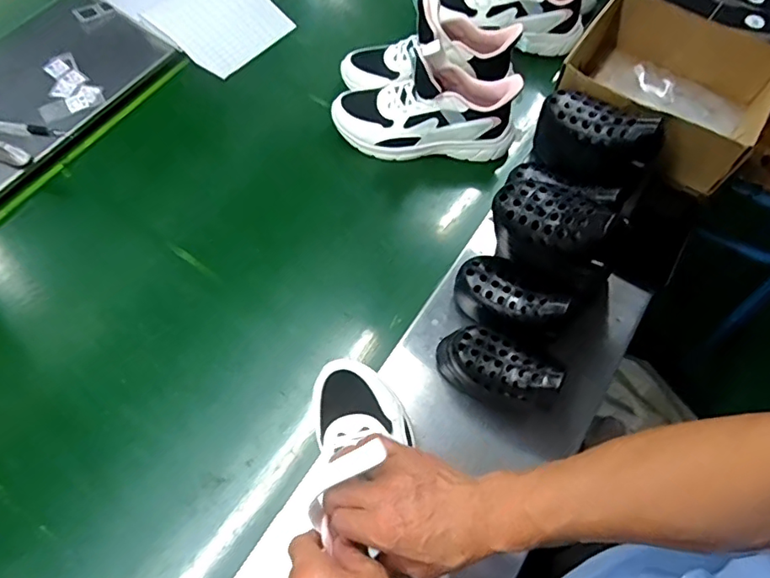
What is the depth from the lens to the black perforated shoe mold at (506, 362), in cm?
57.5
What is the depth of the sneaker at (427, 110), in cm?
76.5
